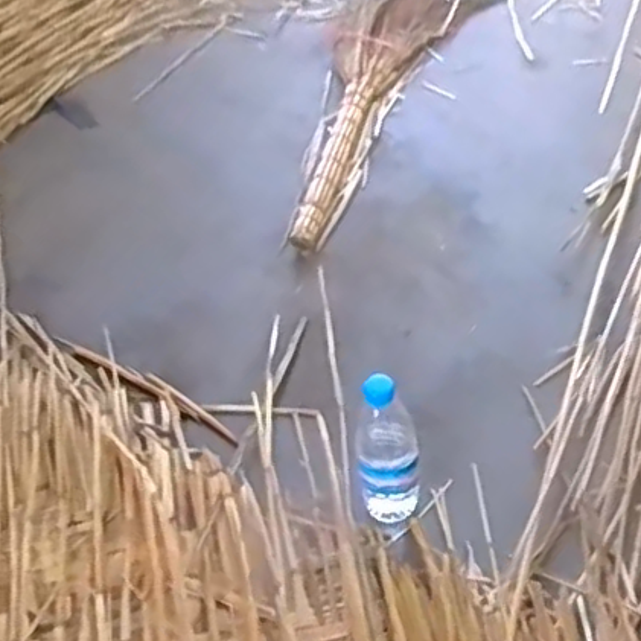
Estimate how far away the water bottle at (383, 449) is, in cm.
98.7
